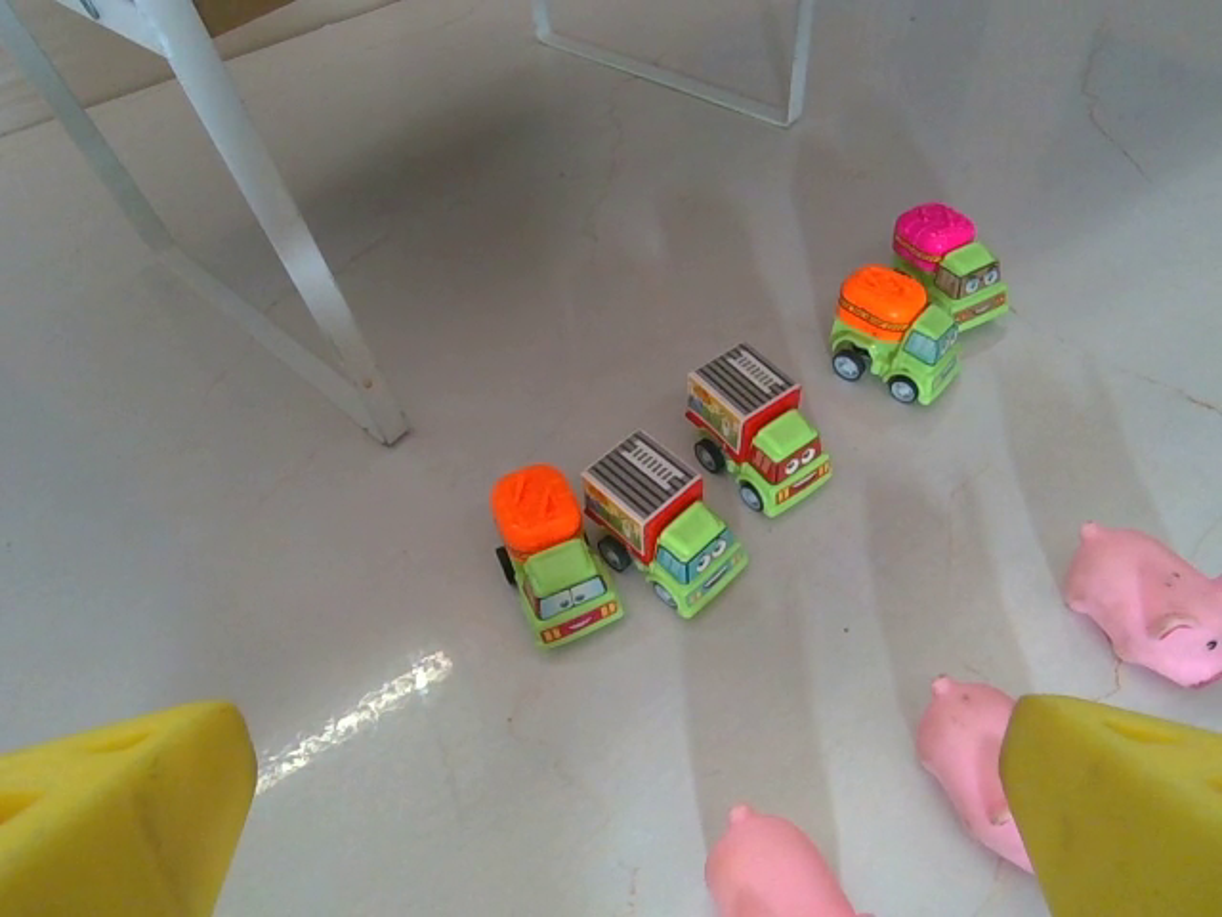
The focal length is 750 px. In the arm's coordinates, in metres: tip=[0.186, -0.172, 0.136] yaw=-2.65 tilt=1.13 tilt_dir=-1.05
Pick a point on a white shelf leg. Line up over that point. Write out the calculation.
White shelf leg: at (287, 249)
Where the gripper would land: (661, 904)
Gap right in the image ≈ -0.103 m
Gap up in the image ≈ 0.158 m
Image right, in the arm's axes = (cos(yaw), sin(yaw)) = (cos(-2.65), sin(-2.65)) = (-0.882, -0.472)
Image up, in the arm's axes = (-sin(yaw), cos(yaw)) = (0.472, -0.882)
Move = gap right × image right + gap up × image up = -0.103 × (-0.882, -0.472) + 0.158 × (0.472, -0.882) = (0.165, -0.091) m
Goal = tip + move = (0.186, -0.172) + (0.165, -0.091) = (0.351, -0.263) m
Distance to move = √(0.165² + (-0.091)²) = 0.188 m
Lined up before moving (within 0.02 m)? 0.188 ≥ 0.02, so no
